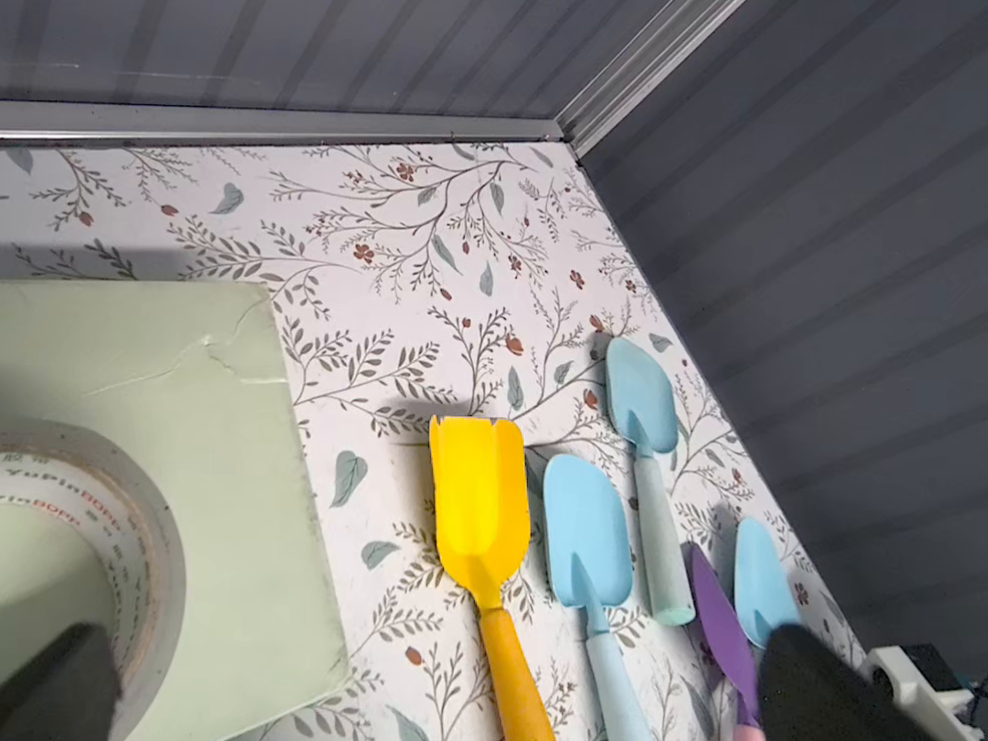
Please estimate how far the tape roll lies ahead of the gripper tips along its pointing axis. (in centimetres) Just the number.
10.3
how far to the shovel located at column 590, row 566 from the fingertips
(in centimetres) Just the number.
34.7
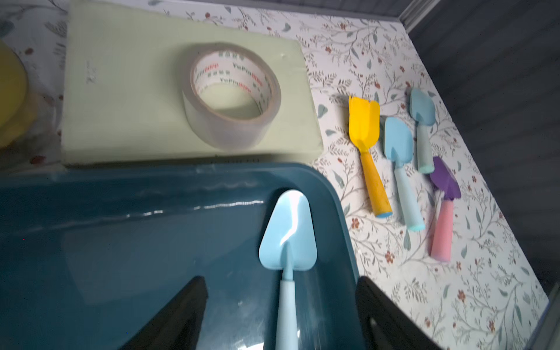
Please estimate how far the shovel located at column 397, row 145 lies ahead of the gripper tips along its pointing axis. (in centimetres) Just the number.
29.2
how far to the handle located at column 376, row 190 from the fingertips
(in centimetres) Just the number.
25.9
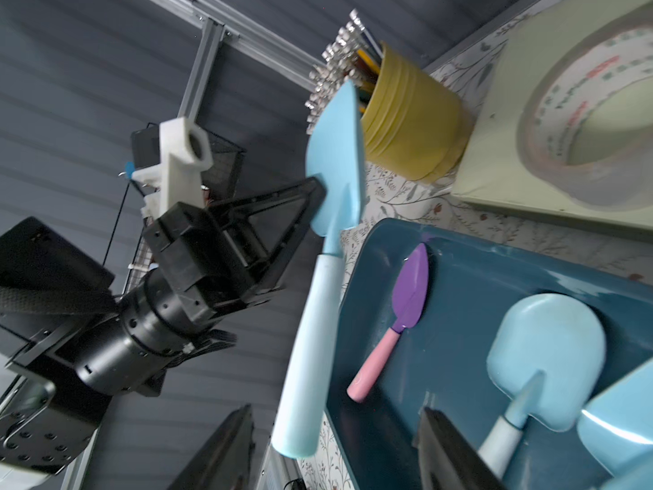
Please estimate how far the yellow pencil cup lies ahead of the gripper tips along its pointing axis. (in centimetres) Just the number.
28.5
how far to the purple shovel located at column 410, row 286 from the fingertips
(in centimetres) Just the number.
30.9
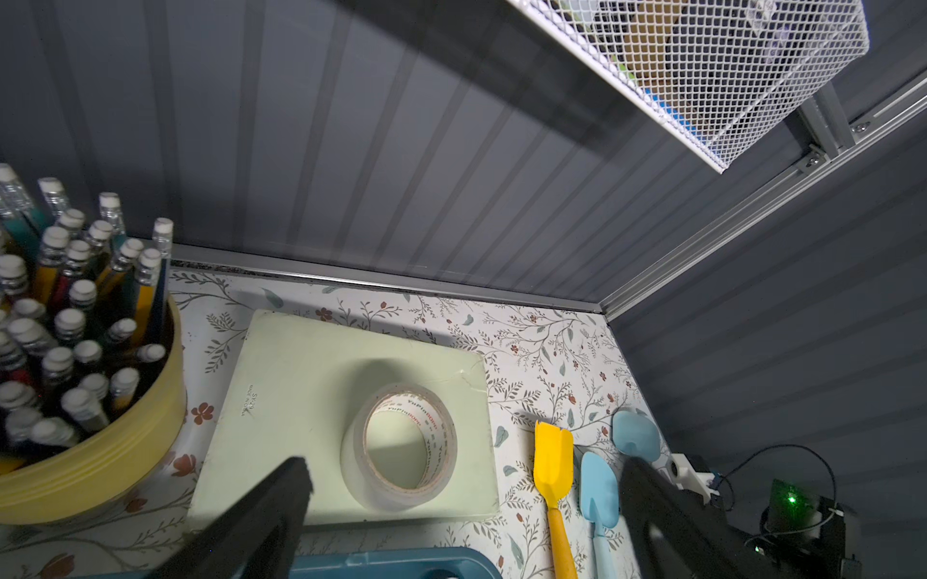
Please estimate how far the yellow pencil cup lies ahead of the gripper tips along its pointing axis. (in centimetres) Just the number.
5.8
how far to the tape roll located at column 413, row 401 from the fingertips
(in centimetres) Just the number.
23.9
